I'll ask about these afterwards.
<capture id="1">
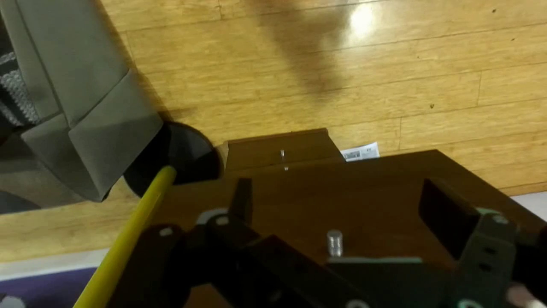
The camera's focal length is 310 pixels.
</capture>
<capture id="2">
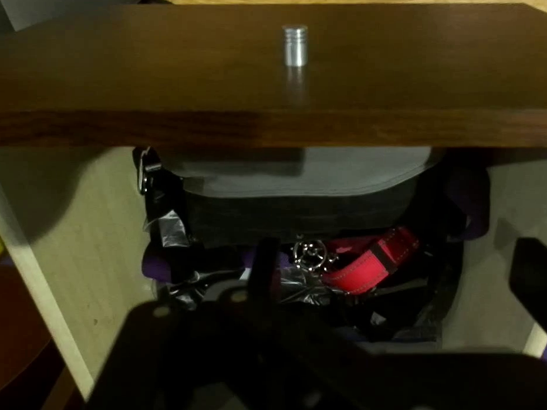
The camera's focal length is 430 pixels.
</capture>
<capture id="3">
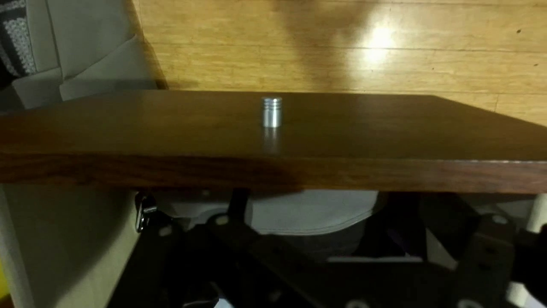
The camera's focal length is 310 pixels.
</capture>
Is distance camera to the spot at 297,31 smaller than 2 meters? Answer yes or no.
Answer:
yes
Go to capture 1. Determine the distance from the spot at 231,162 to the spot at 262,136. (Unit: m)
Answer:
0.227 meters
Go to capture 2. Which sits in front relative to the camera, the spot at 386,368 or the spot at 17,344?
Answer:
the spot at 386,368
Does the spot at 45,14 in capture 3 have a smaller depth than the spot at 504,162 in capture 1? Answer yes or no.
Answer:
yes
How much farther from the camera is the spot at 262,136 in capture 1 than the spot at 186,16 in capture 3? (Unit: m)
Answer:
0.176 meters
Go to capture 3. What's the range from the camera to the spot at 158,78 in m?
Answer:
1.071 meters
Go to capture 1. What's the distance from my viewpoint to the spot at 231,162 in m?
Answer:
0.993 meters
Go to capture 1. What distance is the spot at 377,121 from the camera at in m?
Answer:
1.197 meters
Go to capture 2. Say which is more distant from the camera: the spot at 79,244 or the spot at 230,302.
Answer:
the spot at 79,244
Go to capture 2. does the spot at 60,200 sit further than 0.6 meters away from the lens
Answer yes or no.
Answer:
no
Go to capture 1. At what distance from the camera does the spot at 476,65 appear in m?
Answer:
1.143 meters
